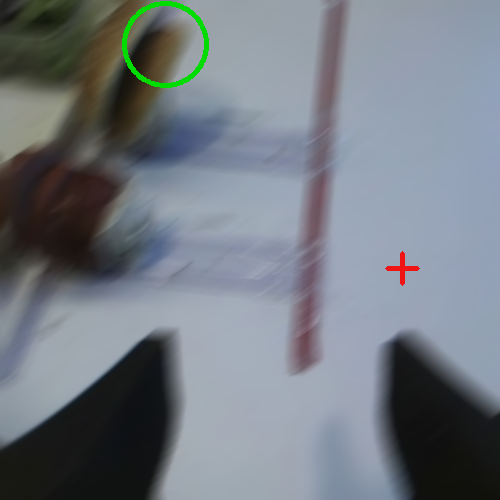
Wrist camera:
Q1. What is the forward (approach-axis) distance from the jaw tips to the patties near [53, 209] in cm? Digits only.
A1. 17.8

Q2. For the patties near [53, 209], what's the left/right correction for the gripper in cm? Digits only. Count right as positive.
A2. -12.7

